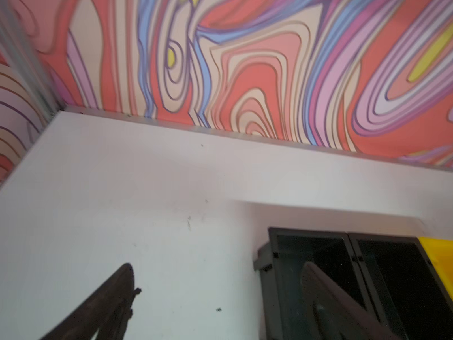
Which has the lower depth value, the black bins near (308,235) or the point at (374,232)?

the black bins near (308,235)

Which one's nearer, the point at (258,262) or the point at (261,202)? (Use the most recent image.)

the point at (258,262)

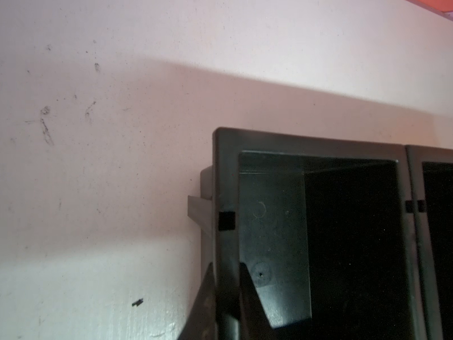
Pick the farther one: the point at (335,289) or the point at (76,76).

the point at (335,289)

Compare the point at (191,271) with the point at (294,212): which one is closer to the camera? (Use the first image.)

the point at (191,271)

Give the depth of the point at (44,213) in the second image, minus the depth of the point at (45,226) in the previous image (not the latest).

-6.2 inches

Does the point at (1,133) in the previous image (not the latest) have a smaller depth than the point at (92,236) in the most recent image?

no

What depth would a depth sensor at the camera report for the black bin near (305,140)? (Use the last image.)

3.9 inches

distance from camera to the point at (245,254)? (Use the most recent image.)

6.1 inches

